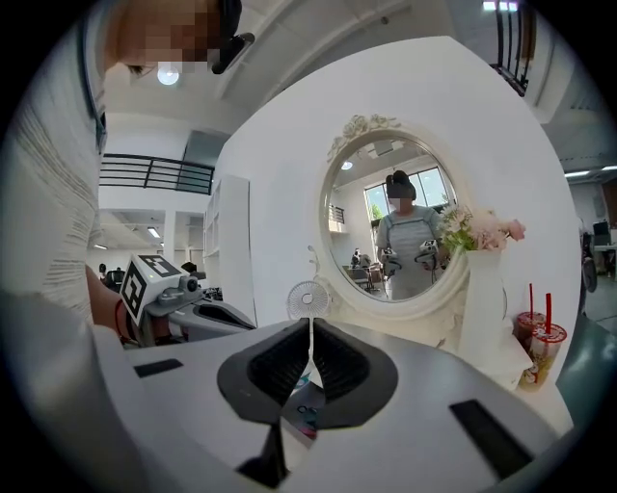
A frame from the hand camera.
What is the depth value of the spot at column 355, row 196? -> around 0.543 m
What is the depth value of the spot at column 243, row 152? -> around 1.487 m
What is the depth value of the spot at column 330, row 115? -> around 0.585 m
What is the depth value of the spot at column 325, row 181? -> around 0.566 m
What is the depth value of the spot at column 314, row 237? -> around 0.598 m
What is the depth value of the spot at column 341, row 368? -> around 0.073 m
